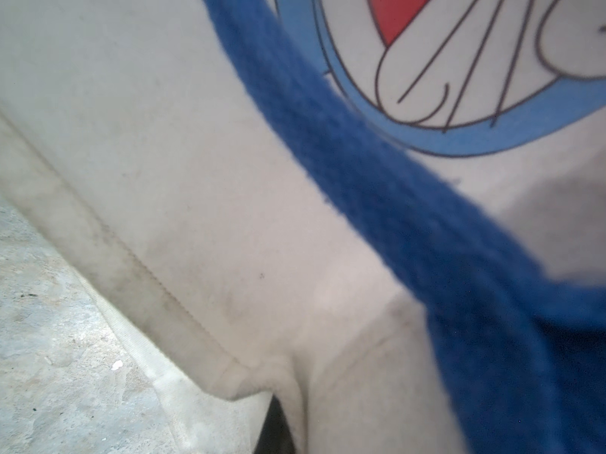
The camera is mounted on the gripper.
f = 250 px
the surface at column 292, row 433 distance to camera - 66 millimeters
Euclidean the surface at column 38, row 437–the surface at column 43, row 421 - 12 millimeters
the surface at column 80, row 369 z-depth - 199 millimeters
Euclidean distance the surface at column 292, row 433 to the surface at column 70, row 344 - 225 millimeters
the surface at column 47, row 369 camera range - 189 millimeters
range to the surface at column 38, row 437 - 191 millimeters
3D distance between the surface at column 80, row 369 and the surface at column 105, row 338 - 28 millimeters
